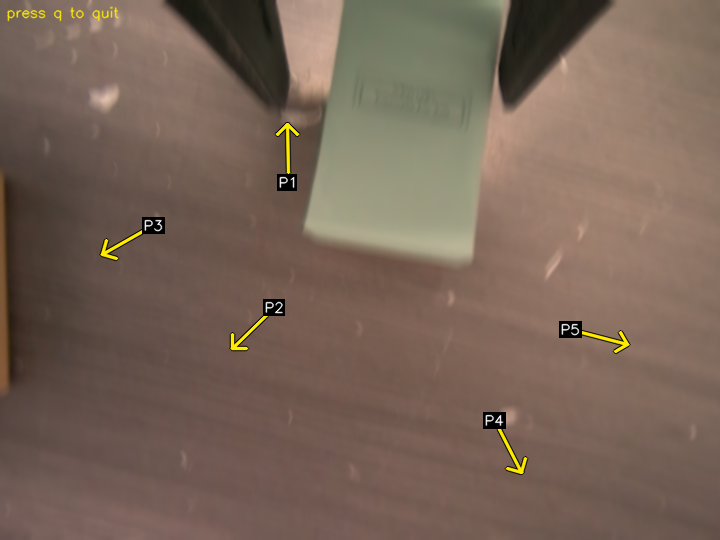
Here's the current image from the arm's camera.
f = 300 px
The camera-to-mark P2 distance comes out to 4.6 in.
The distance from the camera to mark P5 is 4.3 in.
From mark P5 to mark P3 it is 8.0 in.
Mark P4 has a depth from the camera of 4.3 in.
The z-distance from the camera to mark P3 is 4.7 in.
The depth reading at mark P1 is 4.7 in.
